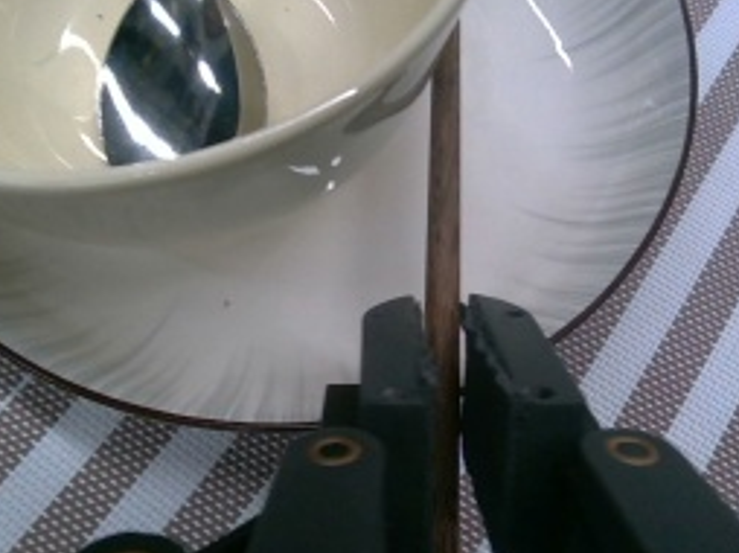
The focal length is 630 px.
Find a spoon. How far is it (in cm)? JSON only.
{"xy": [170, 59], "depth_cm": 12.3}
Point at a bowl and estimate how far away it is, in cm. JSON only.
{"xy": [62, 196], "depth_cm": 7.9}
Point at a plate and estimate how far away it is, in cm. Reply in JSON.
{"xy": [583, 152], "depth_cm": 15.2}
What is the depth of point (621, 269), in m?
0.12
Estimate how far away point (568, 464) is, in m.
0.07
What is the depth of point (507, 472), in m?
0.08
